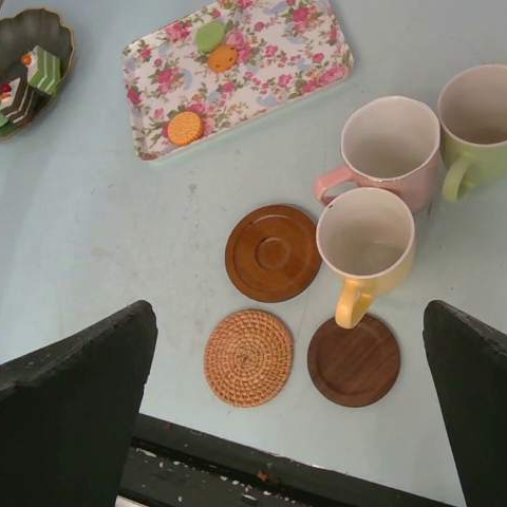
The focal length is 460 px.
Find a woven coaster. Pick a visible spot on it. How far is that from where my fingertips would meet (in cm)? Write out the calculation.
Where the fingertips would meet: at (287, 309), depth ~ 14.9 cm
Woven coaster: at (249, 353), depth ~ 47.1 cm
Ahead = object depth - fingertip depth = 47.1 - 14.9 = 32.2 cm
Right of the fingertips ~ -4.0 cm
Down from the fingertips ~ 8.4 cm
Straight-line distance = sqrt(ahead**2 + right**2 + down**2) = sqrt(32.2**2 + (-4.0)**2 + 8.4**2) = 33.5 cm
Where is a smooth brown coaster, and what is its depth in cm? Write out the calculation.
Pixel: (352, 354)
Edge pixels: (309, 366), (399, 357)
Span in pixels = sqrt((399 - 309)**2 + (366 - 357)**2) = 90 px
True span ~ 8.7 cm
Depth = focal length * true span / span in pixels = 460 * 8.7 / 90 = 44.5 cm
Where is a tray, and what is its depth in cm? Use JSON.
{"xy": [283, 32], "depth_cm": 59.5}
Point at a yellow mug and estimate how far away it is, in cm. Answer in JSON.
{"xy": [364, 227], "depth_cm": 43.0}
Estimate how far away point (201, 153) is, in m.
0.575
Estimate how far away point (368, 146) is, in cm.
42.1
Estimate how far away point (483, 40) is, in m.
0.512
